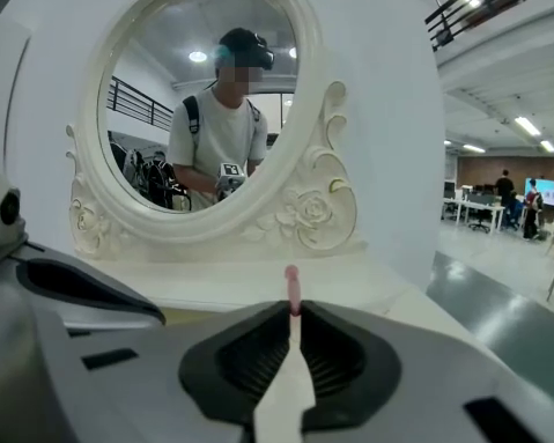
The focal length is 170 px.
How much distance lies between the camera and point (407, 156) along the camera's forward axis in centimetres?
32.0

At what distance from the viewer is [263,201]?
0.290 meters

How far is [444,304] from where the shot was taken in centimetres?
112.6

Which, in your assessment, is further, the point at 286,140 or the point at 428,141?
the point at 428,141

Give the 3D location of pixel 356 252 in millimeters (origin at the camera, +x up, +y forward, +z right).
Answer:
(-63, 321, 157)

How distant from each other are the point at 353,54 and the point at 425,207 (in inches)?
15.97

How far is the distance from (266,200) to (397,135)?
321 mm

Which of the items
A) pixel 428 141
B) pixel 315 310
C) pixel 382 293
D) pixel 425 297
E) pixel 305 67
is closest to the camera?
pixel 315 310

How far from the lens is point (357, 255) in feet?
1.053

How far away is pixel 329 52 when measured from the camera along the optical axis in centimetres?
22.8

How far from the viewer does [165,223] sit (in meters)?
0.294

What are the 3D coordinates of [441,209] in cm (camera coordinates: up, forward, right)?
(2.8, 36.8, 46.0)

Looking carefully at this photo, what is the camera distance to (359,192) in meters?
0.322

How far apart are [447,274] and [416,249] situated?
2.136 meters

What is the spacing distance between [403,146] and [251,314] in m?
0.431

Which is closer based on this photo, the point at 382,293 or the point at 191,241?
the point at 382,293

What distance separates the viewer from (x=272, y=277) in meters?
0.276
